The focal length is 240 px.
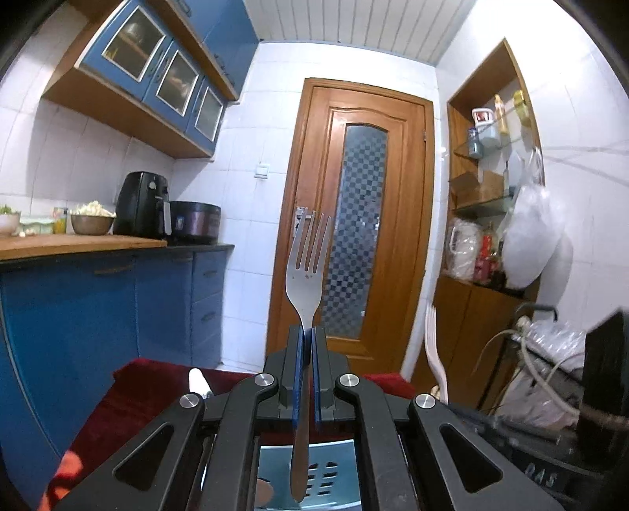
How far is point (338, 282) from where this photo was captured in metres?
1.376

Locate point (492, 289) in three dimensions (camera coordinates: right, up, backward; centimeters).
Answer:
(76.5, -8.3, -80.4)

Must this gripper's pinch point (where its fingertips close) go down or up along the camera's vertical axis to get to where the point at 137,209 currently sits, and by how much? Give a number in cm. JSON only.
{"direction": "up", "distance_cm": 27.5}

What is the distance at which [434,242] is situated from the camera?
51.19 inches

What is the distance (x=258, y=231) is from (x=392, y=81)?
1.378 metres

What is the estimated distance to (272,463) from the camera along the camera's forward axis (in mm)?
153

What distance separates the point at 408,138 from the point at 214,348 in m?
1.747

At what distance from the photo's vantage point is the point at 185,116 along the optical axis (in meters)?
0.901

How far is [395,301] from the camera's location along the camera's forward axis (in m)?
1.355

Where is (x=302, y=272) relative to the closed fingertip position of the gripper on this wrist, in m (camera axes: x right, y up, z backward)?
(-0.004, 0.033, -0.005)

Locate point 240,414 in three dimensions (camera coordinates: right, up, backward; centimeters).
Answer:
(-2.1, -4.4, -6.2)

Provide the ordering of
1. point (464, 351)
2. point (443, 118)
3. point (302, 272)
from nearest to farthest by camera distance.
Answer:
point (302, 272)
point (464, 351)
point (443, 118)

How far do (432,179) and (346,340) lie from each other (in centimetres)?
111.4

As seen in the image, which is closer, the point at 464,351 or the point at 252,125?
the point at 464,351

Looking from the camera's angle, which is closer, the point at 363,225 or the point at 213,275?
the point at 213,275

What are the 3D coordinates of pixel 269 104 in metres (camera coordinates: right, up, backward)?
(-0.254, 1.049, -1.275)

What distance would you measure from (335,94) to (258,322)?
152.3 centimetres

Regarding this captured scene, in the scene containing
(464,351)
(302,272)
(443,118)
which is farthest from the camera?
(443,118)

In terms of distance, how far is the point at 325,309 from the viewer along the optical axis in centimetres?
139.4

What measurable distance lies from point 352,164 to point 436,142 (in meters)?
0.597

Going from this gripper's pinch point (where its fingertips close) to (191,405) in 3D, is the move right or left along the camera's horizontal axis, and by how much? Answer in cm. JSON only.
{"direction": "left", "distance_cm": 3.8}

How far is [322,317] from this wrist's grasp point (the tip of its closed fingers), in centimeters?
129.4

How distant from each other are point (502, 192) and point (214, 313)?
1617 millimetres

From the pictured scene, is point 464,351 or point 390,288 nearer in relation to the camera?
point 464,351

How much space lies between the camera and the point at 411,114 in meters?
1.233

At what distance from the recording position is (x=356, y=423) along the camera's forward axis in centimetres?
6.5

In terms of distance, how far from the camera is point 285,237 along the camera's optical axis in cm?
135.2
